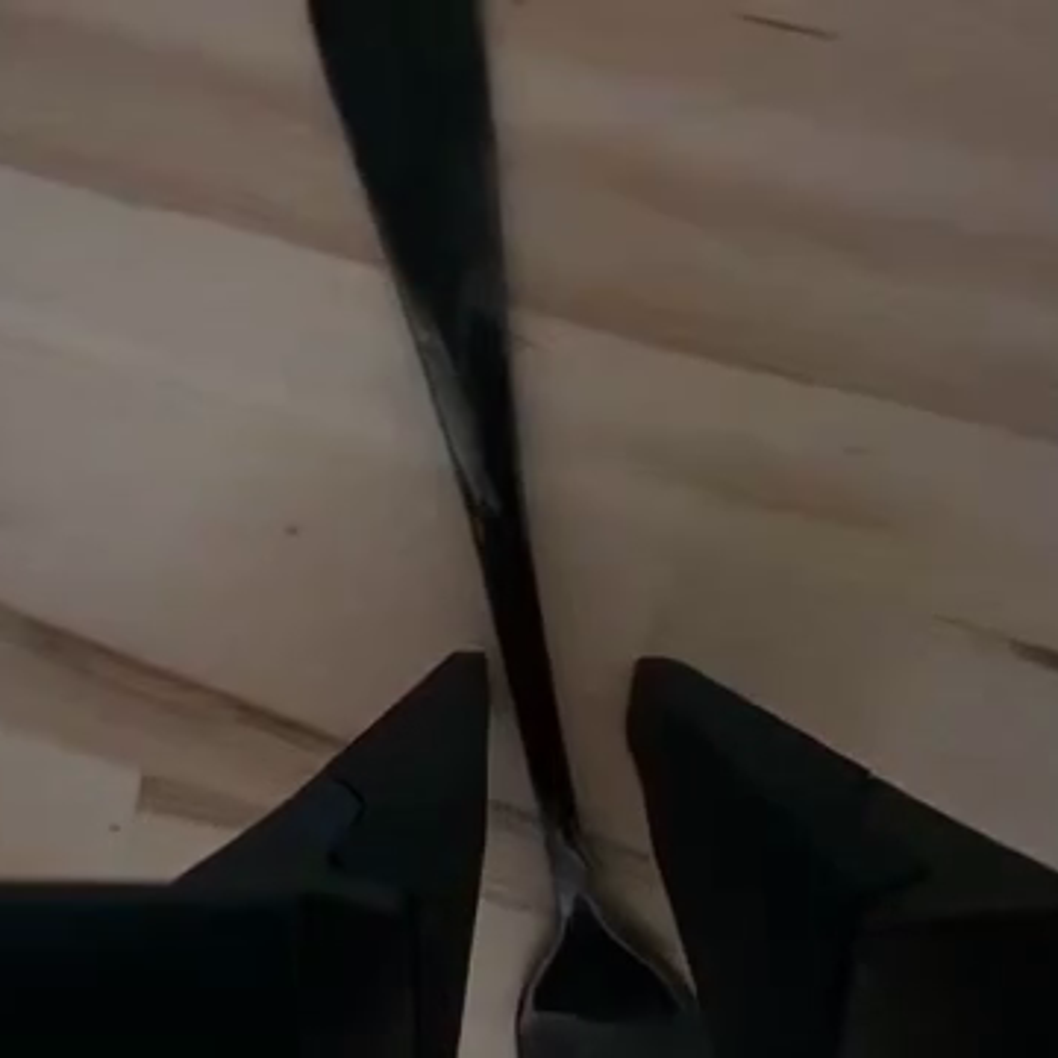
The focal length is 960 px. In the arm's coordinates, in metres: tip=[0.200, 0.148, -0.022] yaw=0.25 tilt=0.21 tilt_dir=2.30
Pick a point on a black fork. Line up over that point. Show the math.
Black fork: at (459, 351)
Where the gripper would land: (579, 704)
Error right in the image ≈ -0.014 m
Error up in the image ≈ 0.040 m
Image right, in the arm's axes = (cos(yaw), sin(yaw)) = (cos(0.25), sin(0.25)) = (0.969, 0.247)
Image up, in the arm's axes = (-sin(yaw), cos(yaw)) = (-0.247, 0.969)
Move = error right × image right + error up × image up = -0.014 × (0.969, 0.247) + 0.040 × (-0.247, 0.969) = (-0.023, 0.035) m
New position = tip + move = (0.200, 0.148) + (-0.023, 0.035) = (0.177, 0.183) m
Distance to move = √((-0.023)² + 0.035²) = 0.042 m
Already lined up (within 0.02 m)? 0.042 ≥ 0.02, so no
